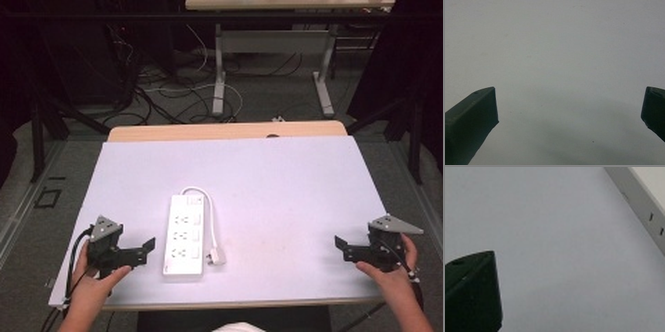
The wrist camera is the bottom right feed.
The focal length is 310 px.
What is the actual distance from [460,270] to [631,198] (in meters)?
0.143

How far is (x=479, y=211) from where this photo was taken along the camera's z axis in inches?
8.25

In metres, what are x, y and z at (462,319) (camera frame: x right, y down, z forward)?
(-0.021, 0.017, 0.079)

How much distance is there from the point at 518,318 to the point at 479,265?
0.265 ft

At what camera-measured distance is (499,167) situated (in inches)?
9.31

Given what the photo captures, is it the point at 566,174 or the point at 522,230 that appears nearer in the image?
the point at 522,230

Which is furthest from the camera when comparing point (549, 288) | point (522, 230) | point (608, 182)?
point (608, 182)

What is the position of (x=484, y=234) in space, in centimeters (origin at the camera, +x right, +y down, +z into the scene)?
(-4.1, -0.9, 19.8)

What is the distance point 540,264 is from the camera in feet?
0.596

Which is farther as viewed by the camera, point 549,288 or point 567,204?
point 567,204

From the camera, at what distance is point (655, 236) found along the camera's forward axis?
0.599ft

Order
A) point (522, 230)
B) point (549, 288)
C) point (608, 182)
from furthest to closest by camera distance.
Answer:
1. point (608, 182)
2. point (522, 230)
3. point (549, 288)

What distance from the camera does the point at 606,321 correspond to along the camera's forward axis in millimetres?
156

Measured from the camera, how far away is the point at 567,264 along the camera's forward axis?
18.1cm

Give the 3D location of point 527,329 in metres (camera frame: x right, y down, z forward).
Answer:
(-0.013, 0.040, 0.158)

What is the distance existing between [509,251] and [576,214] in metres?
0.049

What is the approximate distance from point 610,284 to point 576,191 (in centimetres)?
7.8

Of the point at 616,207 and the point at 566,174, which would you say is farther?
the point at 566,174

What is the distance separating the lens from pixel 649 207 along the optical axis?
0.181 metres

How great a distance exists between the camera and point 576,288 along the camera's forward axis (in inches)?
6.69

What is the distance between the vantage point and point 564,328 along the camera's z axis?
15.6 cm

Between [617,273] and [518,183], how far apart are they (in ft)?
0.323

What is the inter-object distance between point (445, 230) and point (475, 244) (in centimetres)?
2.2
